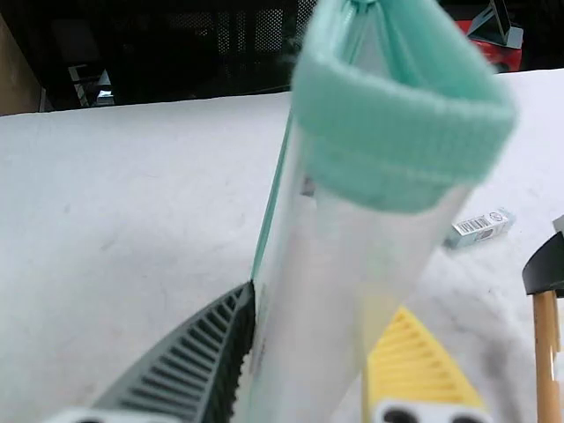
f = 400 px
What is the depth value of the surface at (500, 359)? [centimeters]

25.6 cm

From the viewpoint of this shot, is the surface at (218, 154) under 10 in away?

No

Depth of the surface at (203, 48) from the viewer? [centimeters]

54.9 cm

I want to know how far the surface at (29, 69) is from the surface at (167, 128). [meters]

0.971 m

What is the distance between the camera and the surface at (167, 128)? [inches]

16.2 in

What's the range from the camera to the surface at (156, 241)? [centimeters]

30.7 cm

